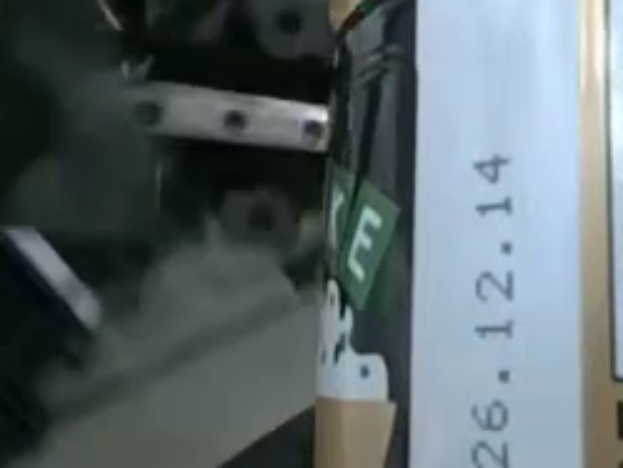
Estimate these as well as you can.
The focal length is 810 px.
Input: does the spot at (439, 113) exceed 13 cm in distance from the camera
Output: no
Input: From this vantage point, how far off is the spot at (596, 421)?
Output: Maybe 5.8 cm.
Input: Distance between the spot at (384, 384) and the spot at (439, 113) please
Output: Estimated: 2.3 cm.
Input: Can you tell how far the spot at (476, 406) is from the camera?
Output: The camera is 6.2 cm from the spot at (476, 406).
